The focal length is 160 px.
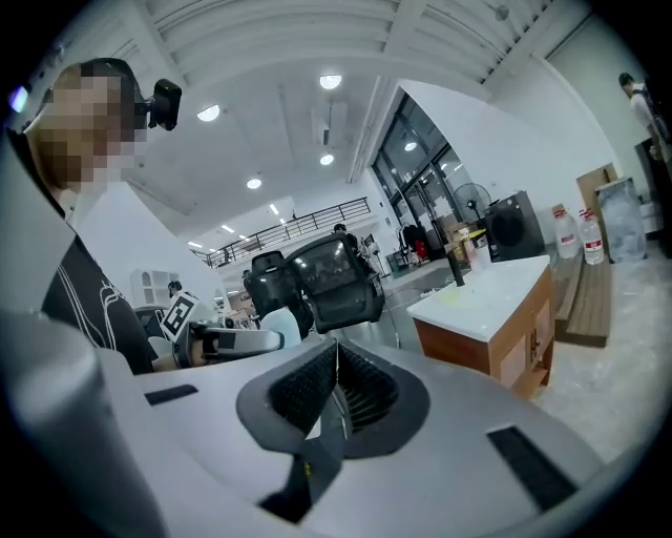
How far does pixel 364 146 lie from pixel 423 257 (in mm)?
4695

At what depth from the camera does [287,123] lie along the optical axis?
403.8 cm

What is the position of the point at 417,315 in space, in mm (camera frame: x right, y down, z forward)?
(343, 224, 632)

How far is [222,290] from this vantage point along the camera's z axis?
446.2 centimetres

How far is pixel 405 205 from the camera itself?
18.029 ft

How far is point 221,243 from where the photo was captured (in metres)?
7.40

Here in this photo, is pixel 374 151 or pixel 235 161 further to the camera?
pixel 374 151

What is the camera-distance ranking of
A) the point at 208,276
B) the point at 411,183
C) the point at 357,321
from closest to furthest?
the point at 357,321 < the point at 208,276 < the point at 411,183

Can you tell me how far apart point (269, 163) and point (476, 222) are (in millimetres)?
6980

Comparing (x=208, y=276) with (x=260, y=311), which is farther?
(x=208, y=276)

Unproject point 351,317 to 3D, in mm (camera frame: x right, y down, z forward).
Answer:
(86, 362, 1039)

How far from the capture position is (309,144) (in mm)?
5110

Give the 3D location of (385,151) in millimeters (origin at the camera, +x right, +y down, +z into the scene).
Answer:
(1808, -4302, 5197)

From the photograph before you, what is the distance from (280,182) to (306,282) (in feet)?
22.62

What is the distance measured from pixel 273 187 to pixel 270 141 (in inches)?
89.54

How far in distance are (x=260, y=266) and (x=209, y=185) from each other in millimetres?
6530

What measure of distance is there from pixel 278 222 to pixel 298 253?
7.10m

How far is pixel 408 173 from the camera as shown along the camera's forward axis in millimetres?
4411

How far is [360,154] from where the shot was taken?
5678 mm

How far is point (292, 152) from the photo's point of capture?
526.5cm

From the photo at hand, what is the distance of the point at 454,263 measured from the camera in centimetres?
68.5

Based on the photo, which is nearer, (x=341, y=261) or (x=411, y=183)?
(x=341, y=261)

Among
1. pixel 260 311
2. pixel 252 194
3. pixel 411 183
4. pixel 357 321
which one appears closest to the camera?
pixel 357 321
